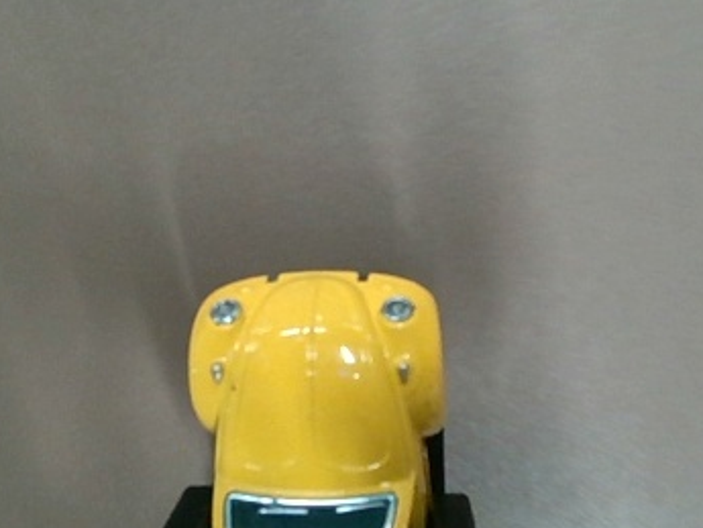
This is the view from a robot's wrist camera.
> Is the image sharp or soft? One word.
Soft
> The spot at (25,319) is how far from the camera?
7 in
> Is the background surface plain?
Yes, plain grey.
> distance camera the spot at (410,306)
6 in
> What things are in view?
A yellow toy car, black gripper fingertips, a grey surface.
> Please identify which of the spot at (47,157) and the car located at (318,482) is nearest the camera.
the car located at (318,482)
